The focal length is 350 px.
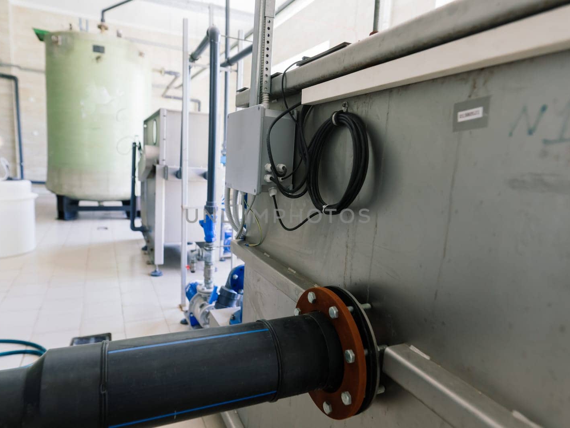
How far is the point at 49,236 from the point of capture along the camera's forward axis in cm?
375

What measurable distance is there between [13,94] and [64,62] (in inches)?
95.1

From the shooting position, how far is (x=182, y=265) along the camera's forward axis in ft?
7.37

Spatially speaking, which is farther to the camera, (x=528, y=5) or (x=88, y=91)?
(x=88, y=91)

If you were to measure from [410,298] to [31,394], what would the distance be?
0.54 m

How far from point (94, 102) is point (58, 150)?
737mm

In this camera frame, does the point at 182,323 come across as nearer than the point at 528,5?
No

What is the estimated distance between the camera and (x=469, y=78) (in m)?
0.46

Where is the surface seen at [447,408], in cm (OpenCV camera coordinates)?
(20, 24, 45)

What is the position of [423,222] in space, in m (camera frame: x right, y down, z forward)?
(0.21, 0.01, 0.53)

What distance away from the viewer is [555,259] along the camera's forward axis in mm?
377

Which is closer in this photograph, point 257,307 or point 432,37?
point 432,37

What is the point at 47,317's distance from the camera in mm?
2016

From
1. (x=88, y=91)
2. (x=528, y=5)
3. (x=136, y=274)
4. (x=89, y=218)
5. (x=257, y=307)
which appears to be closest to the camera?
(x=528, y=5)

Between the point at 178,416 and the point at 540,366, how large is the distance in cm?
46

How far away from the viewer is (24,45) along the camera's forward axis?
559 centimetres

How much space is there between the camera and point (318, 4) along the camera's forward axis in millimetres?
3987

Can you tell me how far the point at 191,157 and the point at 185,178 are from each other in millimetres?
673

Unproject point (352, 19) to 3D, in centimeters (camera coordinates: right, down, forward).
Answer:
(66, -193, 352)

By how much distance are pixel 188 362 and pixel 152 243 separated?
271 cm

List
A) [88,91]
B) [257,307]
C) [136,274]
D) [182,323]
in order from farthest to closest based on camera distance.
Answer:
1. [88,91]
2. [136,274]
3. [182,323]
4. [257,307]

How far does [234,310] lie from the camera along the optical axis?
1.54m

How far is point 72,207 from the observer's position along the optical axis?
4541mm
